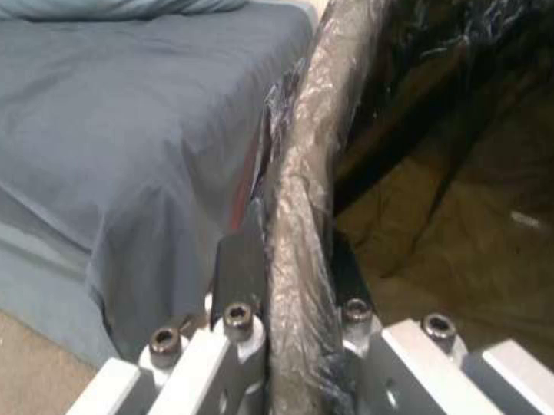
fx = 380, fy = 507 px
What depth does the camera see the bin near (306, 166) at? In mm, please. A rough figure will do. 111mm
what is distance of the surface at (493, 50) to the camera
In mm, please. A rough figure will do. 171mm
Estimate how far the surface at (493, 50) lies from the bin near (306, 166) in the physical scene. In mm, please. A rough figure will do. 112mm
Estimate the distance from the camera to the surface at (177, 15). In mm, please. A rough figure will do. 860mm
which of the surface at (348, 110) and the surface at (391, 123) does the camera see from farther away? The surface at (391, 123)
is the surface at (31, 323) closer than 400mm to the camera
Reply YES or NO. NO
